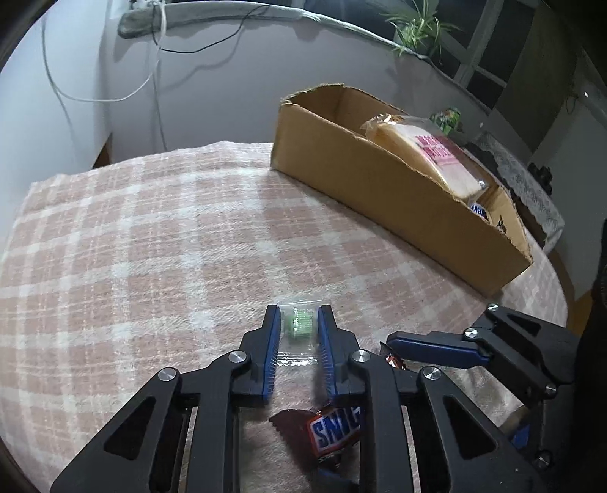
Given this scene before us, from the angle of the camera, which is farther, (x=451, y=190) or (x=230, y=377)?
(x=451, y=190)

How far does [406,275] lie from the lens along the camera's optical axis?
0.541 ft

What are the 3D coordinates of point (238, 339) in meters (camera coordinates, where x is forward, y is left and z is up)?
(0.112, 0.031, -0.045)

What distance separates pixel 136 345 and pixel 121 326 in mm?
15

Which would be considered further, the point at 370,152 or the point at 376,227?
the point at 376,227

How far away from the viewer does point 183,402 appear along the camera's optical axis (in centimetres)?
6.1

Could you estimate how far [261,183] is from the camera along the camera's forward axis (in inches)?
7.18

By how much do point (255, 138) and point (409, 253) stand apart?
1.935 ft

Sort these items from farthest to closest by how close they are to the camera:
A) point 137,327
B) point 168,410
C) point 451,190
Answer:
point 451,190, point 137,327, point 168,410

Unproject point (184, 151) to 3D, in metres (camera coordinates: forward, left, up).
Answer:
(0.186, 0.107, 0.095)

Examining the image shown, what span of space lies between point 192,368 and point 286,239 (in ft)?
0.325

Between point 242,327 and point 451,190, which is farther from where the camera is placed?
point 451,190

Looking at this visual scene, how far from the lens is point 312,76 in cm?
50.2

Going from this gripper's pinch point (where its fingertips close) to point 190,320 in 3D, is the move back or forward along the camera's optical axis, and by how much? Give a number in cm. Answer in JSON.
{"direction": "back", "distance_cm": 2.0}

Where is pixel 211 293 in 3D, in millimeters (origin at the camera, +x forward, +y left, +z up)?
(122, 48, -23)

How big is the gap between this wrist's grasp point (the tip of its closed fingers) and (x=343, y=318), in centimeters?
2.7

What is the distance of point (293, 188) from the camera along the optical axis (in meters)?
0.188

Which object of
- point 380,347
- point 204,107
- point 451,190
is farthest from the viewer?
point 204,107

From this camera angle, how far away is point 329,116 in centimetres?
26.9

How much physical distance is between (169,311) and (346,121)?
0.303 meters

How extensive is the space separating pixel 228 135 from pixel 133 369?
2.079 ft

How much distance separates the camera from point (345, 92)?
0.251 metres

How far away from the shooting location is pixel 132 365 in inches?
3.40

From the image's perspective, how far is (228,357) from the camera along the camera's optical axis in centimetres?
7.8

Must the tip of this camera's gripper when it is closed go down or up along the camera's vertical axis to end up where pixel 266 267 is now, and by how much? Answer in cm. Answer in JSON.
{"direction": "up", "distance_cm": 2.5}

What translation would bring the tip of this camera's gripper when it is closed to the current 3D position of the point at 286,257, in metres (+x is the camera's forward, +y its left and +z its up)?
(0.018, 0.007, 0.032)
